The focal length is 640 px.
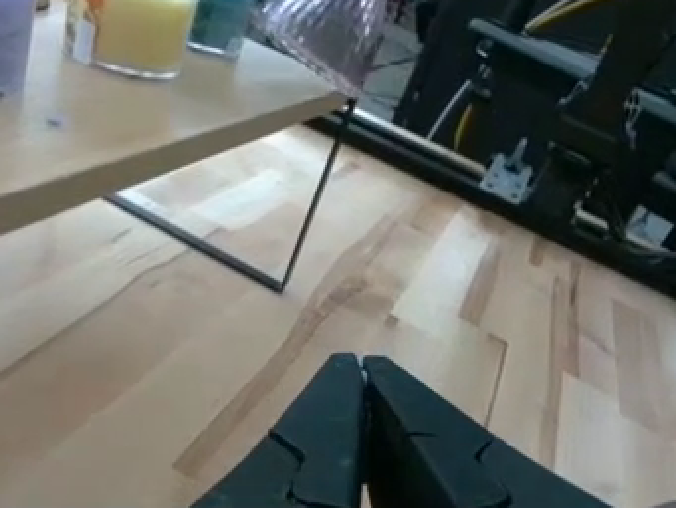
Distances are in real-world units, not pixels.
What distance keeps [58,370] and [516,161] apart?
70.9 centimetres

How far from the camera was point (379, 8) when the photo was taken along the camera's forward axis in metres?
0.34

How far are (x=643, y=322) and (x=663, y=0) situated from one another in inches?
11.69

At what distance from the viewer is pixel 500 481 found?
6.5 cm

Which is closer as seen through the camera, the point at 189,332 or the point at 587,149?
the point at 189,332

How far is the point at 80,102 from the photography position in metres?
0.22

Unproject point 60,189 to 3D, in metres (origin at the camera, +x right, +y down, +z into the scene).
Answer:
(-0.077, -0.018, 0.174)

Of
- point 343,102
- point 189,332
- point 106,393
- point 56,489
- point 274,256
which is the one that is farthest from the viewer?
point 274,256

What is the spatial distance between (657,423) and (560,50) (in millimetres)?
898

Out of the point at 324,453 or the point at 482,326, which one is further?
the point at 482,326

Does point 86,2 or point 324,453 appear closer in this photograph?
point 324,453

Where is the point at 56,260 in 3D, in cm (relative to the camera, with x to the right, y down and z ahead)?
(-15.0, 0.4, 33.3)

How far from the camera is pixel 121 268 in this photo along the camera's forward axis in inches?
13.98

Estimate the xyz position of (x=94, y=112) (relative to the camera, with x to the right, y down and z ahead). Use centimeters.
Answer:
(-8.4, -4.9, 21.7)

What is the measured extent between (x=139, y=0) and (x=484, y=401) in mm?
316

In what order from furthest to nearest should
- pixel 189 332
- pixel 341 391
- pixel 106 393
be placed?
pixel 189 332 → pixel 106 393 → pixel 341 391

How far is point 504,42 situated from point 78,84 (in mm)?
1088

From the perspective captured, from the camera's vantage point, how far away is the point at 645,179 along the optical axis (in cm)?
101.2

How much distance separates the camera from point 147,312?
12.61 inches

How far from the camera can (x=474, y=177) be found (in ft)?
2.60

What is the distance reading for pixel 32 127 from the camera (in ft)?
0.63

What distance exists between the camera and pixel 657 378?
0.55 metres

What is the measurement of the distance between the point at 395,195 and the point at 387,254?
151mm
